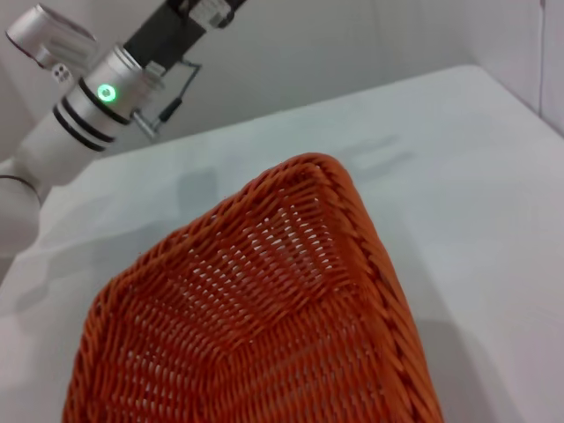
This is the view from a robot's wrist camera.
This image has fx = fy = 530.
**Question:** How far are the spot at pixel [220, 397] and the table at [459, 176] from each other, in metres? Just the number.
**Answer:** 0.332

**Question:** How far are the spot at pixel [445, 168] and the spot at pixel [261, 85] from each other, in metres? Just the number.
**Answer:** 0.411

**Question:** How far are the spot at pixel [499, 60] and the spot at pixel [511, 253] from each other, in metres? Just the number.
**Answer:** 0.350

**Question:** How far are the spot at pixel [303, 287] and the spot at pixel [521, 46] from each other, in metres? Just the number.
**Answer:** 0.410

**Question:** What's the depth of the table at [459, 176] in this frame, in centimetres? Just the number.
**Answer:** 56.5

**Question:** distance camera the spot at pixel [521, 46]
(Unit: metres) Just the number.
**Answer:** 0.629

